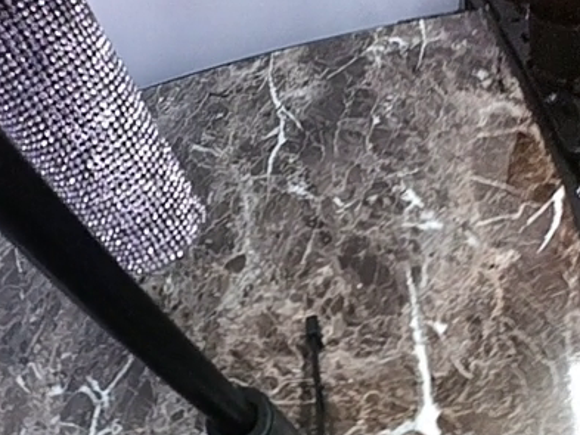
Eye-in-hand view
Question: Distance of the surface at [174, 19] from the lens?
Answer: I'd say 60.3 centimetres.

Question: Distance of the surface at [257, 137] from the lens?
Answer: I'd say 45.7 centimetres.

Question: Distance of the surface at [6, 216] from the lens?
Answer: I'd say 5.9 centimetres.

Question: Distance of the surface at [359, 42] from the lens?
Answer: I'd say 51.2 centimetres.

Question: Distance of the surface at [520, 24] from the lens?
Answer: I'd say 43.9 centimetres.

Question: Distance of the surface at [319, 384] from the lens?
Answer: I'd say 28.2 centimetres.

